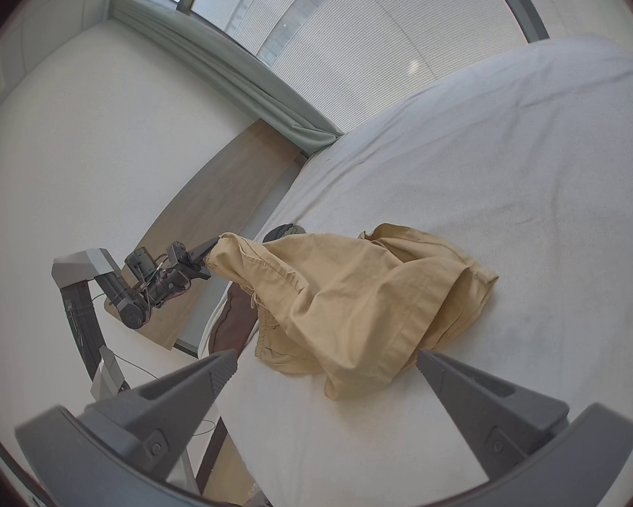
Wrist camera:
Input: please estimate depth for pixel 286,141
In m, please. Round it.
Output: Estimated at 1.30 meters.
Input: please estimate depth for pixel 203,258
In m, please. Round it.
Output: Estimated at 0.37 meters.
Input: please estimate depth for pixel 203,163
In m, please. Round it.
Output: Estimated at 0.99 meters.
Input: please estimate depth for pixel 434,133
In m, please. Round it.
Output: Estimated at 0.39 meters.
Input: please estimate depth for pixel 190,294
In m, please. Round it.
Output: Estimated at 0.84 meters.
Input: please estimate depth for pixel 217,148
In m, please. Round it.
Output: Estimated at 1.04 meters.
